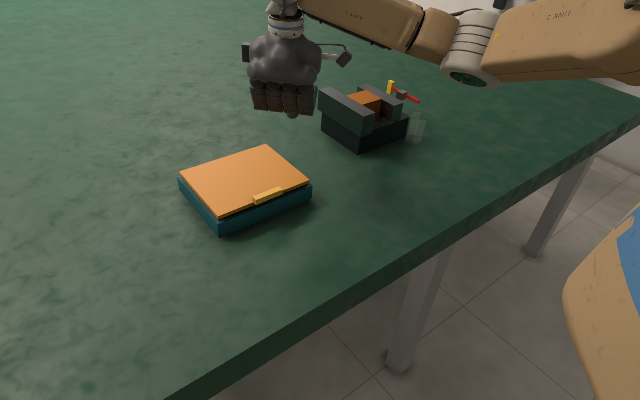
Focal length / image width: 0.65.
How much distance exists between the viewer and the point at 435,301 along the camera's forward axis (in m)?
1.68

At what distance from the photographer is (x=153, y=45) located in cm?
156.0

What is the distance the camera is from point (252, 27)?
5.921 ft

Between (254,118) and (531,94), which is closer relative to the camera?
(254,118)

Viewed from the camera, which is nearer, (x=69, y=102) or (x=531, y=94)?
(x=69, y=102)

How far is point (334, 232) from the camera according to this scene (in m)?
0.83

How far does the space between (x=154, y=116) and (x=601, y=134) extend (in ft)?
4.21

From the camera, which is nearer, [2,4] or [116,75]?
[116,75]

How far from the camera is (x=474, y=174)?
3.349 ft

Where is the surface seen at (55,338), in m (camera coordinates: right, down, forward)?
(-0.386, 0.202, 0.611)

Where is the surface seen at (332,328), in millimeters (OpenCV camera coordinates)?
(46, 475, 1550)

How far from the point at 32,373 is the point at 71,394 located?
6.9cm

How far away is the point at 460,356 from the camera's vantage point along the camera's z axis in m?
1.49

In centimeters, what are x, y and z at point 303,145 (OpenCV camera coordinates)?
(-4.2, -14.0, 107.5)

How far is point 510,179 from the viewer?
1014 mm

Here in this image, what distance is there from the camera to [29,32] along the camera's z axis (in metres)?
1.58

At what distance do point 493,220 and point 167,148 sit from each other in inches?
65.44

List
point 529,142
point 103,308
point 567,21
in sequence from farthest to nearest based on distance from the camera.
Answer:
point 529,142, point 103,308, point 567,21

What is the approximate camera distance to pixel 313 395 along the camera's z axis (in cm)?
134.9

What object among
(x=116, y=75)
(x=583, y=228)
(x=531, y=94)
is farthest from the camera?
(x=583, y=228)

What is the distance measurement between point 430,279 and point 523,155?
16.13 inches

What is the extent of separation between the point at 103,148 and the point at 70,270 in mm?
394

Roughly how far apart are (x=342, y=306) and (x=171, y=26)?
4.941 feet
